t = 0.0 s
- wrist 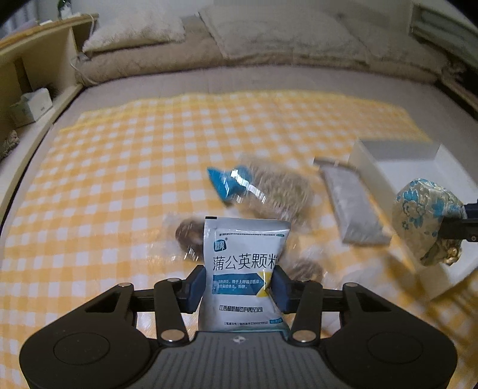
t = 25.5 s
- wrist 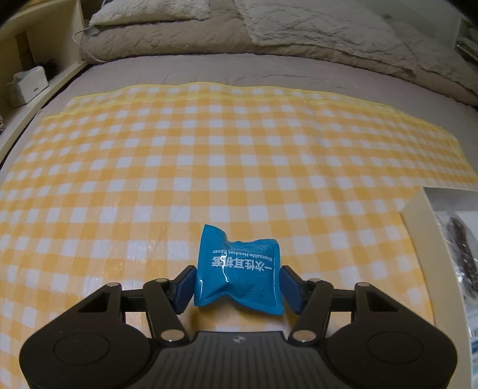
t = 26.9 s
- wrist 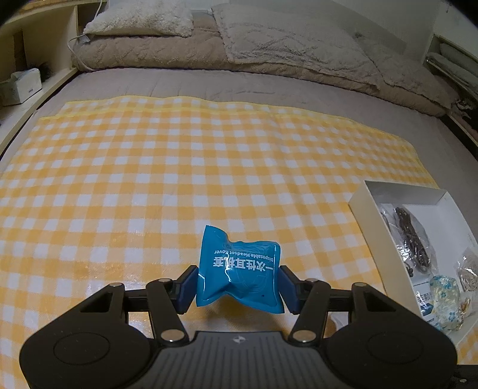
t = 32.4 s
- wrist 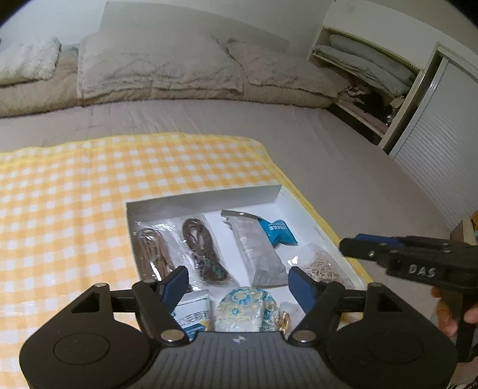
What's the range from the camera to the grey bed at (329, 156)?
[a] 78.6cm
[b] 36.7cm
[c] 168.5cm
a
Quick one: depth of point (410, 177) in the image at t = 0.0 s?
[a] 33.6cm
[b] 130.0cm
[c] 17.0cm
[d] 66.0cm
a
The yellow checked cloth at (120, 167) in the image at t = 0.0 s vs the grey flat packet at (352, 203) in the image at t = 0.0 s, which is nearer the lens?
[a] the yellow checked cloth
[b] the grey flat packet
b
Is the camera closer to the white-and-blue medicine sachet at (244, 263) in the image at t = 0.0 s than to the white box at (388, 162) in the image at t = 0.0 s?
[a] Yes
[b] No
a
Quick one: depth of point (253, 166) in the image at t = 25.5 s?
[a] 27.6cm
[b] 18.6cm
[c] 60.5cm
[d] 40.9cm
a
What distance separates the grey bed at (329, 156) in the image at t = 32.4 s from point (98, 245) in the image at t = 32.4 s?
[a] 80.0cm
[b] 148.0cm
a
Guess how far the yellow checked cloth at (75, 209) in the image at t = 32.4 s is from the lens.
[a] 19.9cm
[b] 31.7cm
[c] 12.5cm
b
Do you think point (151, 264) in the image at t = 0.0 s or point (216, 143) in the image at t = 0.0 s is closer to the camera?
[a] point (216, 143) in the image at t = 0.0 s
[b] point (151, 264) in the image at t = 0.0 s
b
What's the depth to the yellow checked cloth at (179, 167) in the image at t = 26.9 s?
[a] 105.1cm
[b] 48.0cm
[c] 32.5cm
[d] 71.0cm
c
